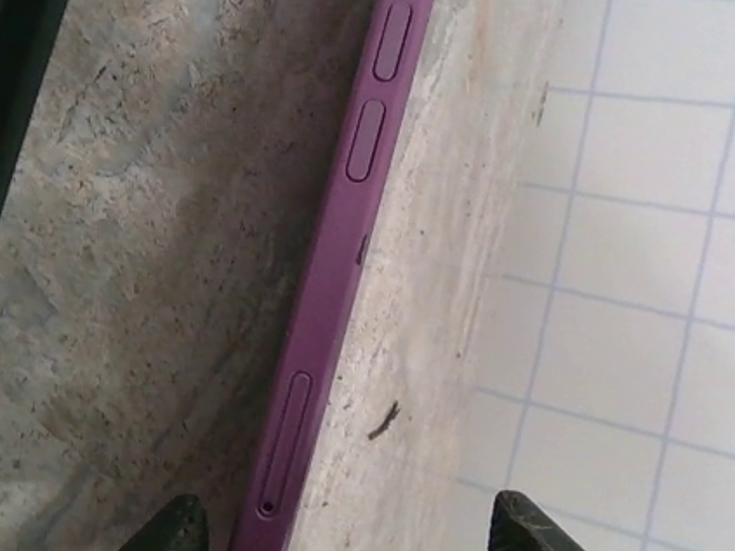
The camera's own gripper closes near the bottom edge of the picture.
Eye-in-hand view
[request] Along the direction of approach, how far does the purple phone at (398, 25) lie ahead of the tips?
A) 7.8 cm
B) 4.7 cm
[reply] B)
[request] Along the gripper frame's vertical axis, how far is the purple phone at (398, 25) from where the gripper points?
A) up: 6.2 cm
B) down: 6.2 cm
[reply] A)
